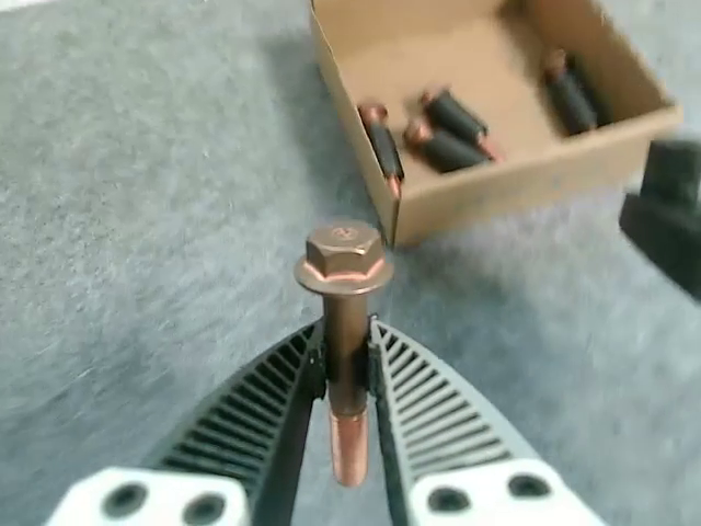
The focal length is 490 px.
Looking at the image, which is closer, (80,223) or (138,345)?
(138,345)

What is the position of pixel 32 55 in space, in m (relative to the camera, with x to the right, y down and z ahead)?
(-0.227, -0.148, 0.352)

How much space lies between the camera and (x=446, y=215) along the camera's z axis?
0.855ft

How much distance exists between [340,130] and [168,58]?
0.138 m

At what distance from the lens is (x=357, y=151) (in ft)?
0.973

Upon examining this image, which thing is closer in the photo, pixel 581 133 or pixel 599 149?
pixel 599 149

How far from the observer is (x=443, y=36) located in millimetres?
347

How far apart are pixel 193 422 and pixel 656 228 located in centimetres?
15.2

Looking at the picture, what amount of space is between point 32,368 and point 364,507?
0.179 metres

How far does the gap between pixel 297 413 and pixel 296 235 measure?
0.608 ft

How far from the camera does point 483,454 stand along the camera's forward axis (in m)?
0.084

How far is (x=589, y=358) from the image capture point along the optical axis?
10.01 inches

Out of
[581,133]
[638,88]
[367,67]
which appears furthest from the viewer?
[367,67]

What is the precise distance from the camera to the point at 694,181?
0.522ft

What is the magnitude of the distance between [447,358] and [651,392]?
0.332 ft

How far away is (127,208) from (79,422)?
0.122 m

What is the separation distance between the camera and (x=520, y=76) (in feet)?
1.098

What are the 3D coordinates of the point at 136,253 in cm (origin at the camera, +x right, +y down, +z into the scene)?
(-12.1, -0.6, 28.0)

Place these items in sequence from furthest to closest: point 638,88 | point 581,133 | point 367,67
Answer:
point 367,67
point 581,133
point 638,88

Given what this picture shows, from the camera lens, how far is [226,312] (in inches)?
10.40

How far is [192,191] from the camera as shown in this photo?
0.299 meters

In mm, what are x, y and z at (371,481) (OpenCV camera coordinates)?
(10, 100, 227)

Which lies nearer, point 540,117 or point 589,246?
point 589,246
